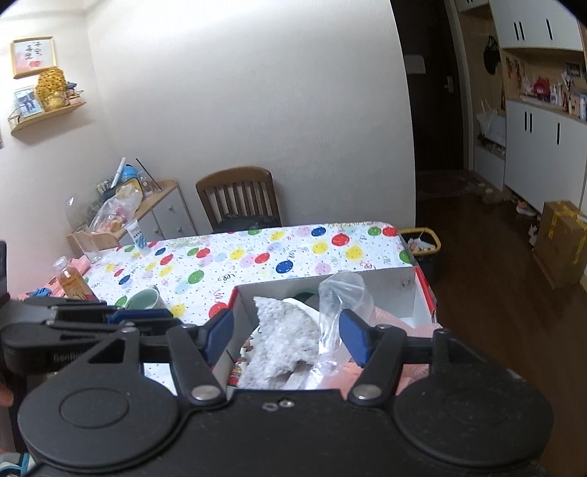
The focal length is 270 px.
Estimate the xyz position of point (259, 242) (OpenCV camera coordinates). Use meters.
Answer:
(-0.074, -0.019, 0.721)

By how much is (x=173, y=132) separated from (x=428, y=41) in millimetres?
2589

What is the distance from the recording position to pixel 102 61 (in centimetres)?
102.0

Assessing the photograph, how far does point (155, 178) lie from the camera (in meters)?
1.428

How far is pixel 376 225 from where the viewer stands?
0.671 m

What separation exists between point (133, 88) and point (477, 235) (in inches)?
95.95

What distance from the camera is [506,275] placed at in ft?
4.190

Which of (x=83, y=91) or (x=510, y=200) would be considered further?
(x=510, y=200)

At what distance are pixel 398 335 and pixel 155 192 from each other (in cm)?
152.0

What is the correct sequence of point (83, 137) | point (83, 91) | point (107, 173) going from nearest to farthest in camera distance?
point (83, 91) < point (83, 137) < point (107, 173)

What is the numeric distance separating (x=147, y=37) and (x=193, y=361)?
162.2 cm

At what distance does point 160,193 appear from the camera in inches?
52.40

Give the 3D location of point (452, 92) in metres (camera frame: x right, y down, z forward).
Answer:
(1.730, -1.657, 2.143)

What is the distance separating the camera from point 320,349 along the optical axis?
0.269 meters

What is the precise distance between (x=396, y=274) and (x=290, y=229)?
1.347 ft

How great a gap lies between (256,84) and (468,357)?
1338 mm

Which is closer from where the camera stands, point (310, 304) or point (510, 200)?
point (310, 304)

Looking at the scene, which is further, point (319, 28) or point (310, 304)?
point (319, 28)

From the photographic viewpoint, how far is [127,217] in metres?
1.070

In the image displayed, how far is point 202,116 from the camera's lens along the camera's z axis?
121.9 centimetres

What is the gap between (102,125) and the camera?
1197 mm

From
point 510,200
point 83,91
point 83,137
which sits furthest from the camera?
point 510,200

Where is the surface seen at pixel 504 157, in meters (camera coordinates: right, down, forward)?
(1.960, -0.840, 1.792)
